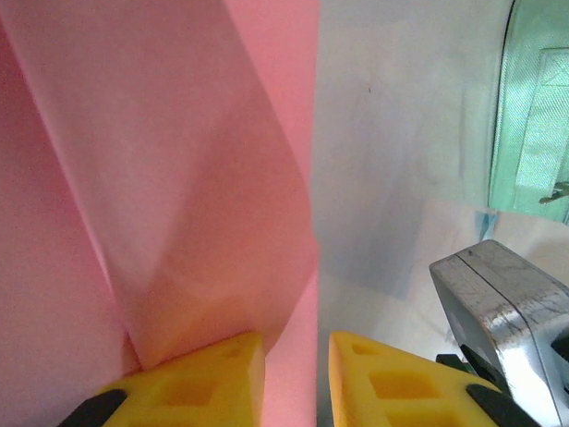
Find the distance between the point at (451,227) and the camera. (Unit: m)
About 0.290 m.
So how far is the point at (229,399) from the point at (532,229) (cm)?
About 65.3 cm.
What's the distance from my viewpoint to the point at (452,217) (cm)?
About 28.4 cm.
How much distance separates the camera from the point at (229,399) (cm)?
About 6.1 cm.
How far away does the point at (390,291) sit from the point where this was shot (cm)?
About 19.4 cm.
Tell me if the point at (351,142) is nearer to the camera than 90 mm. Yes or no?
No.
